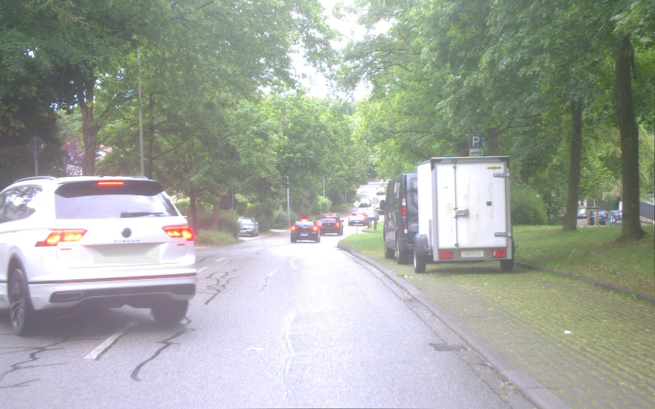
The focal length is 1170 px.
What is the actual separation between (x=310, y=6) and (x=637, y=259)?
15.4 meters

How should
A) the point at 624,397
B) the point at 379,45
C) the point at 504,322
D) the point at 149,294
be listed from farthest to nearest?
the point at 379,45 → the point at 504,322 → the point at 149,294 → the point at 624,397

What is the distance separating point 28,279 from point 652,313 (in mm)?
6881

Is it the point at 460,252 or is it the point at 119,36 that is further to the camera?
the point at 119,36

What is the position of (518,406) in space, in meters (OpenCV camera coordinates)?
(1.36, 1.44, 8.21)

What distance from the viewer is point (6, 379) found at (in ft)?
29.8

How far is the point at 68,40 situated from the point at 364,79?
19141 mm

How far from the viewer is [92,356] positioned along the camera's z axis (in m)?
10.6

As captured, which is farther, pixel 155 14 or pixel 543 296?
pixel 155 14

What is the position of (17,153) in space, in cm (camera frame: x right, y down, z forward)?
(-837, -126, 3179)

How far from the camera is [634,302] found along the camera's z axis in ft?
47.8

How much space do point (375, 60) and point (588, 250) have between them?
79.9 feet

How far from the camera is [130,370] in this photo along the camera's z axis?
9.50 meters

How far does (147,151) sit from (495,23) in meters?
42.0

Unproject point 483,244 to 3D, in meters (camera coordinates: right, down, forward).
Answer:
(2.76, 0.76, 20.39)

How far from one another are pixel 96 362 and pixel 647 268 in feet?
32.5

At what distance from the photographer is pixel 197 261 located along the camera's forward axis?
11.8 meters

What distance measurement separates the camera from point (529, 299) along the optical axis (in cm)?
1532

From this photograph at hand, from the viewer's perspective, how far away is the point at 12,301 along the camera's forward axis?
42.3 feet

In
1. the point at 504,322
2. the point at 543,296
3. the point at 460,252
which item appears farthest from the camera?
the point at 460,252

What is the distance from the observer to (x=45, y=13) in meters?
27.9

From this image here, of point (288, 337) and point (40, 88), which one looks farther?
point (40, 88)

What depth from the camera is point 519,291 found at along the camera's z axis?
16521mm
